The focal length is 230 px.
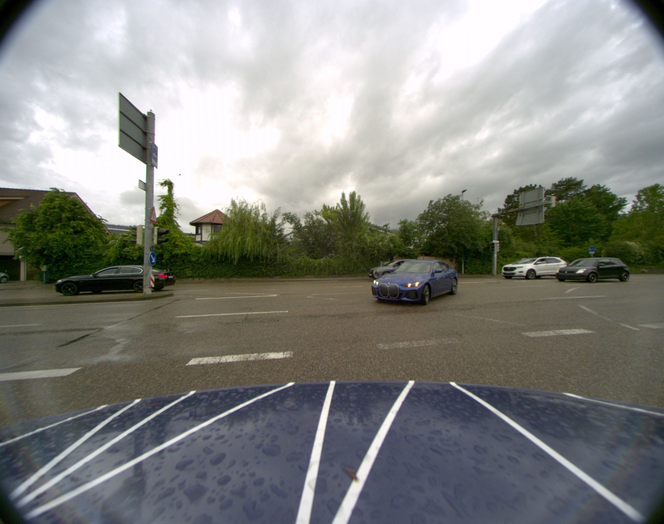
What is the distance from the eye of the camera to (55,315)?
24.5ft

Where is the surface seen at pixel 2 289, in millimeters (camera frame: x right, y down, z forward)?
(-24745, 1842, 17470)

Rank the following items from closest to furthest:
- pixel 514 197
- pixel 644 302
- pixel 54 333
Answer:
pixel 54 333 < pixel 644 302 < pixel 514 197

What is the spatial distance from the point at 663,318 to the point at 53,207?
34.0 metres

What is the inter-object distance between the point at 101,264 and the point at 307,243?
1796 cm

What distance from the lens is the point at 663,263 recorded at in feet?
91.2

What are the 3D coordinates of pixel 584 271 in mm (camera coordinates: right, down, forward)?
(15163, 406, 14063)

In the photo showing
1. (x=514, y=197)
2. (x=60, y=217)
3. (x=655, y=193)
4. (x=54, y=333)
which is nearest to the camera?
(x=54, y=333)

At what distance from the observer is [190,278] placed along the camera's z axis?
2137 cm

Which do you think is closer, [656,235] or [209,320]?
[209,320]

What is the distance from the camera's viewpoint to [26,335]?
17.6ft

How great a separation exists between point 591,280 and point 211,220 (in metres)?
32.0

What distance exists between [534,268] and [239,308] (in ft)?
66.0

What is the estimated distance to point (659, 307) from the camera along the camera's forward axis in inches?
279

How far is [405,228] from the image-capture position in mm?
22793

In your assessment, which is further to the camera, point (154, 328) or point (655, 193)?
point (655, 193)

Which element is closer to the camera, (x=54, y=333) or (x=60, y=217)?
(x=54, y=333)

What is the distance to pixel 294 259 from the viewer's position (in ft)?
73.9

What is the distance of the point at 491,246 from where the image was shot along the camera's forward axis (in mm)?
23330

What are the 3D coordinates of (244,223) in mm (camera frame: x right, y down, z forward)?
(-8018, -3674, 20956)

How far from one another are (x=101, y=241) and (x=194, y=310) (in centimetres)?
2063

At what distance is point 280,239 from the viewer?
22.1m

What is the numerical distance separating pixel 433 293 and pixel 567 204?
6341cm
